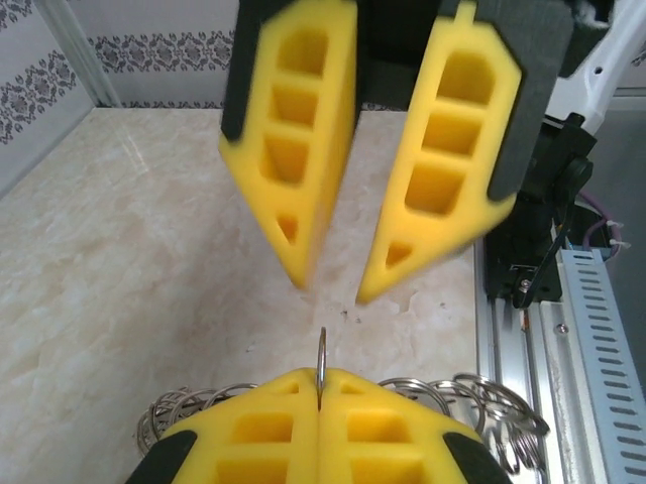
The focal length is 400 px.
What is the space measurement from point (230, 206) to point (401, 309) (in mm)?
272

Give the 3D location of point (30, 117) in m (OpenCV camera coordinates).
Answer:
(-0.510, -0.229, 0.701)

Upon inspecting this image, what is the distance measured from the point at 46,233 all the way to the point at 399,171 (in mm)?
615

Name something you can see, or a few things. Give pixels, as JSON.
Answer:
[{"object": "grey wire keyring", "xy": [475, 395]}]

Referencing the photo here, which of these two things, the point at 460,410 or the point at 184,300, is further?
the point at 184,300

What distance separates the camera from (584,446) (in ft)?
1.01

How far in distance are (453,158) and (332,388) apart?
0.05 m

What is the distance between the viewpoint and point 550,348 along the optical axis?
36.1 centimetres

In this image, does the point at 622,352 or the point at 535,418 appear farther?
the point at 622,352

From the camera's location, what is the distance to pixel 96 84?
80.5 centimetres

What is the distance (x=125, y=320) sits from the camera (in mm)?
440

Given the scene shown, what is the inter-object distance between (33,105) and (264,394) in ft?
2.78

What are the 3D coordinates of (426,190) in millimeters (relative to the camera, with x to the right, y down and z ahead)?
(25, -12, 89)

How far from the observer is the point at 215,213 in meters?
0.54

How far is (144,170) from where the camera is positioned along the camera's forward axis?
62.1cm

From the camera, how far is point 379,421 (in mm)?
73

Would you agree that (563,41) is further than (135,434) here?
No

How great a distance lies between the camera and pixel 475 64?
8.2 centimetres
